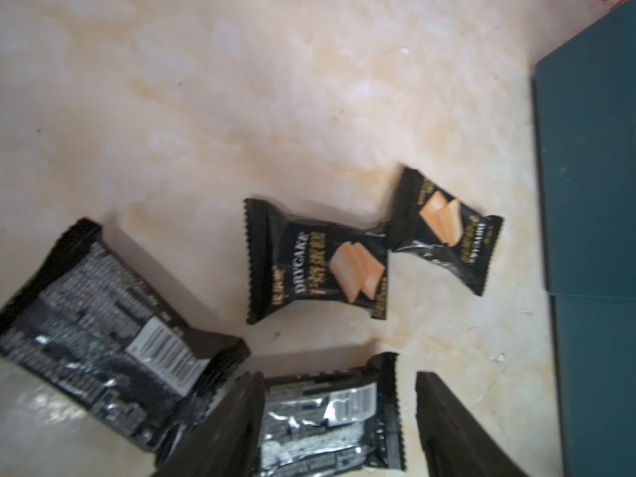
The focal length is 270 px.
[request] Is the camera more than 20 cm away from the cookies at (315, 261)?
(1) Yes (2) No
[reply] 2
[request] which is deeper the counter at (241, 104) or the barcode-up packets at (92, 330)
(1) the counter (2) the barcode-up packets
[reply] 1
[request] Please compute the straight-line distance between the barcode-up packets at (92, 330) and the counter at (241, 104).
(1) 11 cm (2) 6 cm
[reply] 1
[request] Would you say pixel (206, 392) or pixel (495, 130) is farther from the camera?
(1) pixel (206, 392) (2) pixel (495, 130)
[reply] 2
